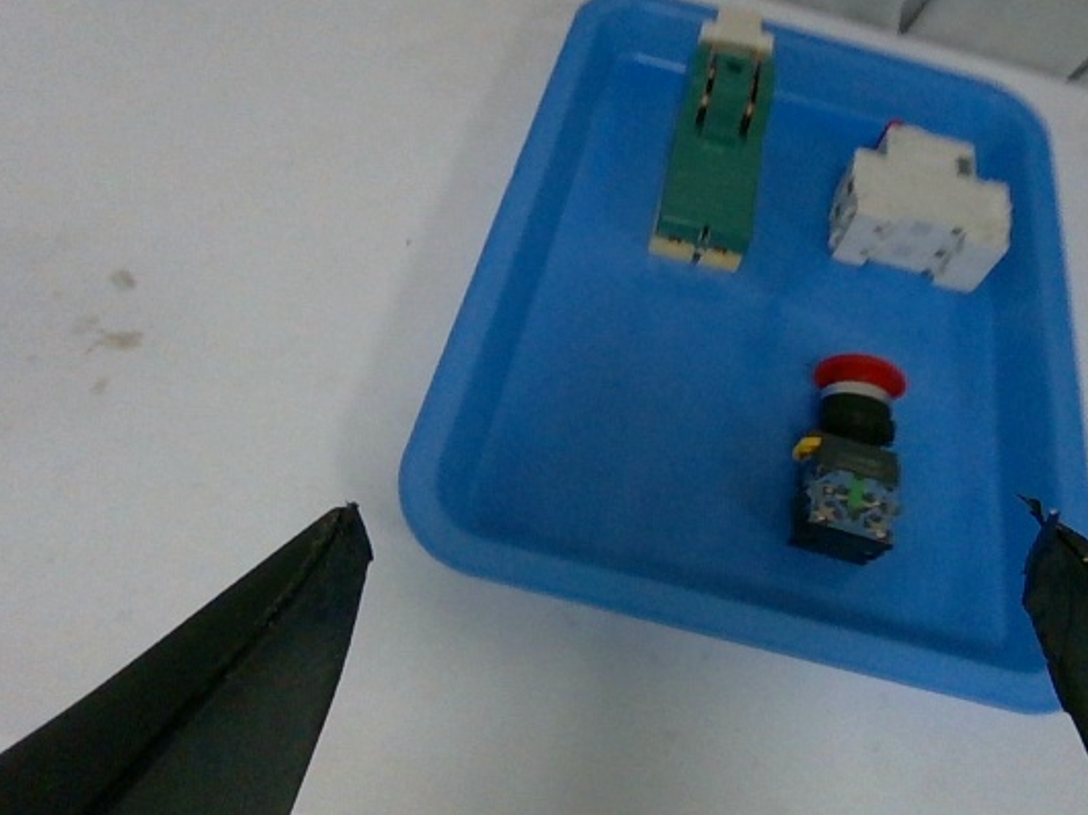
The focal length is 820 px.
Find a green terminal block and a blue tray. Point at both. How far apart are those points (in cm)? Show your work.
Green terminal block: at (707, 202), depth ~ 37.1 cm
Blue tray: at (620, 403), depth ~ 34.5 cm
Offset in the image plane ~ 9.7 cm
Depth offset = 37.1 - 34.5 = 2.6 cm
Total distance = sqrt(offset in the image plane**2 + depth offset**2) = sqrt(9.7**2 + 2.6**2) = 10.0 cm
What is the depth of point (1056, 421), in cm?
33.6
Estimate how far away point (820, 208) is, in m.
0.416
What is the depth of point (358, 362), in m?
0.340
